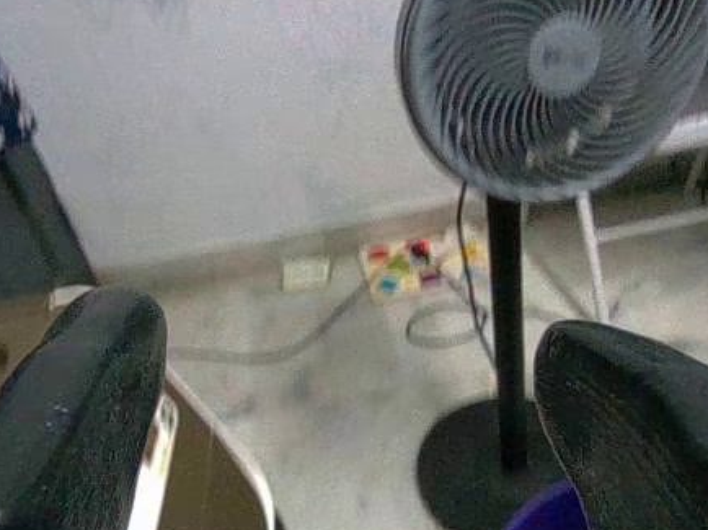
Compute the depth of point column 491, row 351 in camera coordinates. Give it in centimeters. approx. 124.5 cm
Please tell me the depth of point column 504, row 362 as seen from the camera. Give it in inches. approx. 35.2 in
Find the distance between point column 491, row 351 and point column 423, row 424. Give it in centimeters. approx. 21.2 cm
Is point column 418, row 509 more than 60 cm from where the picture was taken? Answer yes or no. yes
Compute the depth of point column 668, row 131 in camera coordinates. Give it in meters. approx. 0.631 m
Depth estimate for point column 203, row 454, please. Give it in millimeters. approx. 395 mm
